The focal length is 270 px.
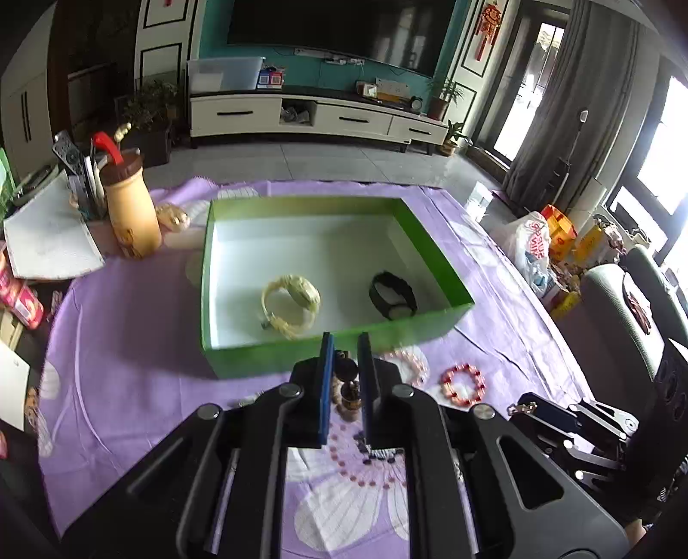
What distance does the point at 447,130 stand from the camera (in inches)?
78.13

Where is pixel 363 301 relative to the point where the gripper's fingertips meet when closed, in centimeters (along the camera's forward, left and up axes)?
(20.0, -2.4, -0.2)

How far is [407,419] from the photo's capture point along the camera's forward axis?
0.069 metres

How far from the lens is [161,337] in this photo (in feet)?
0.764

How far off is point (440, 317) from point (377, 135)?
1.928 meters

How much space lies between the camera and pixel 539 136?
1506mm

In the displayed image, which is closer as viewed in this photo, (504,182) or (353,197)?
(353,197)

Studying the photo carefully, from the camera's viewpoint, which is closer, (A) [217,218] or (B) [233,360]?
(B) [233,360]

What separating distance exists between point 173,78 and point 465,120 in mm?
2644

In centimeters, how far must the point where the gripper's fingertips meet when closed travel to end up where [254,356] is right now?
10.6

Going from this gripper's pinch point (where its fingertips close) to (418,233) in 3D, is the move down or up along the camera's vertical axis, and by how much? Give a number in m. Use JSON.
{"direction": "up", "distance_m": 0.089}

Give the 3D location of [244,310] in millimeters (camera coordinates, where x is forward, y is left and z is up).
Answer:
(283, 113, -43)

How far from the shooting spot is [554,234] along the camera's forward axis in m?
1.098

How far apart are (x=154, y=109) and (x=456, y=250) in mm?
1900

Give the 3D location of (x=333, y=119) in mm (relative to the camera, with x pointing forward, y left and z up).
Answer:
(1626, 78, 1066)

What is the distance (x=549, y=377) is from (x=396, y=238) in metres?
0.346

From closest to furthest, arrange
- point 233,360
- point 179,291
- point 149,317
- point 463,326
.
1. point 233,360
2. point 149,317
3. point 179,291
4. point 463,326

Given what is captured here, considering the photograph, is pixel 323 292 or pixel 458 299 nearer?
pixel 458 299

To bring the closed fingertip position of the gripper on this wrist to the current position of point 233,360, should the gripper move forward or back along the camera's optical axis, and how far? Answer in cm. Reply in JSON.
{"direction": "forward", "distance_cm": 6.4}

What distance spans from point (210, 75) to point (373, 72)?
124.3 cm

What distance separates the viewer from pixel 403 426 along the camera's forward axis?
7.0 cm

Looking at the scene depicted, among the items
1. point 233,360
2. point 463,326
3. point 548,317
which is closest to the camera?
point 233,360

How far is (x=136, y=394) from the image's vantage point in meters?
0.182

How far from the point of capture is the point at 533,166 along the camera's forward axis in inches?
67.24

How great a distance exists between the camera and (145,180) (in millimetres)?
1125

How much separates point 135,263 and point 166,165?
4.652 ft

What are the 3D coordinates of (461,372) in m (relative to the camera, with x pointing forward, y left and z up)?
(0.287, -0.145, -0.124)
